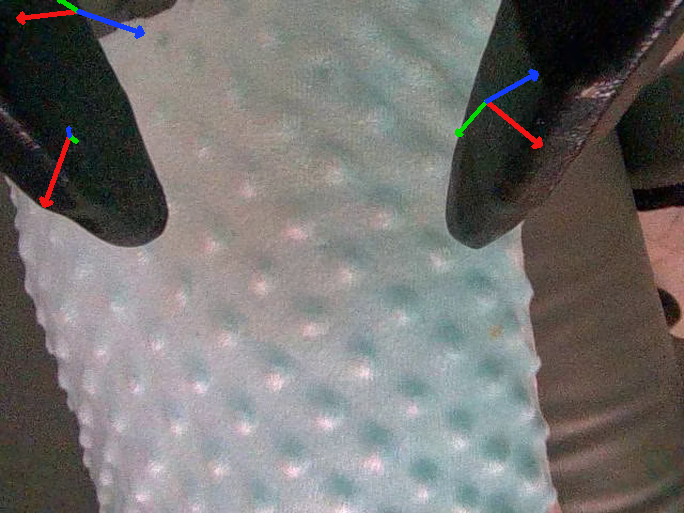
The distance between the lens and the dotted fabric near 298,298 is five inches.
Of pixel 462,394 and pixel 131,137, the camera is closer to pixel 131,137.
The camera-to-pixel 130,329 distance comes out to six inches.
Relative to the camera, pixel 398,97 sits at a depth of five inches.
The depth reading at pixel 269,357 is five inches.
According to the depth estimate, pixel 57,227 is six inches from the camera.
